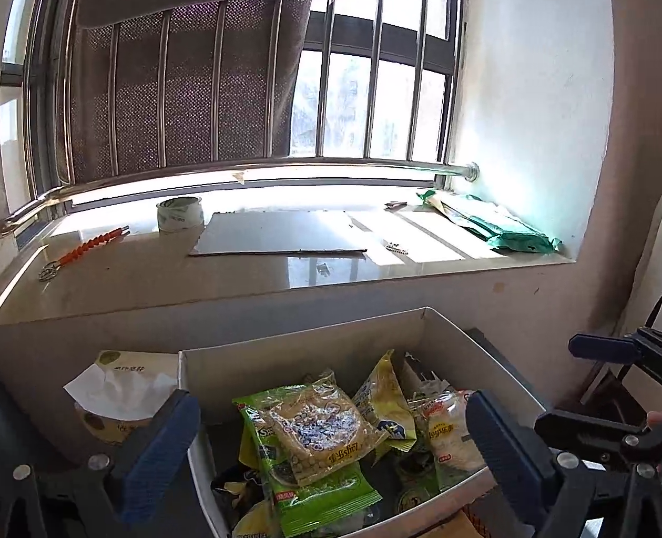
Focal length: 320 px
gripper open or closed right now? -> The grippers look open, with their jaws spread apart.
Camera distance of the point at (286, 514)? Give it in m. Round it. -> approximately 0.17 m
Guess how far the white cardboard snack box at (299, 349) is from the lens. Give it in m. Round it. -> approximately 0.32 m
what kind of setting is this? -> It's indoors, next to a sunlit window with metal bars and a wide ledge.
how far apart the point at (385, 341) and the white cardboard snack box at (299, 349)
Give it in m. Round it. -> approximately 0.10 m
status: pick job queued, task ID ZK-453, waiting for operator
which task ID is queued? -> ZK-453
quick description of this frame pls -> Dark gripper jaws reach in from both sides around an open box of packaged snacks, below a sunlit window ledge with a few items on it and metal bars across the window.
